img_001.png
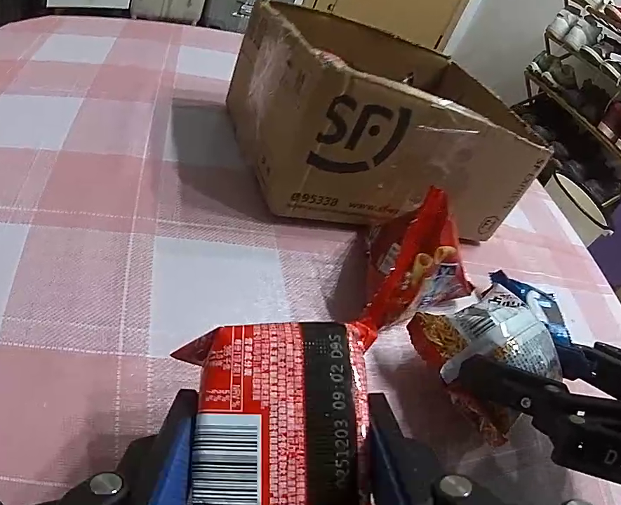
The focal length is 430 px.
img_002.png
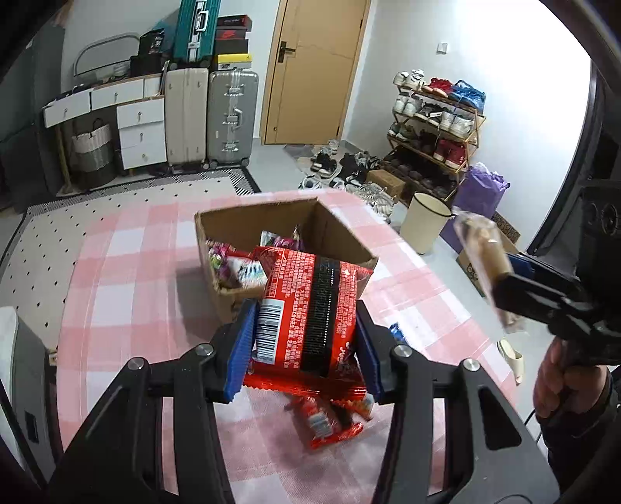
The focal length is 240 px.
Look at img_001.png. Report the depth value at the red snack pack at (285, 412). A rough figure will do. 11 cm
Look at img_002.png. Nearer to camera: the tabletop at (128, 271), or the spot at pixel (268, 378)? the spot at pixel (268, 378)
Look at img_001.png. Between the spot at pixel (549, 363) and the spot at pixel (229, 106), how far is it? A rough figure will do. 33 cm
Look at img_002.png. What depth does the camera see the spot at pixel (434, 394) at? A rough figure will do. 6 cm
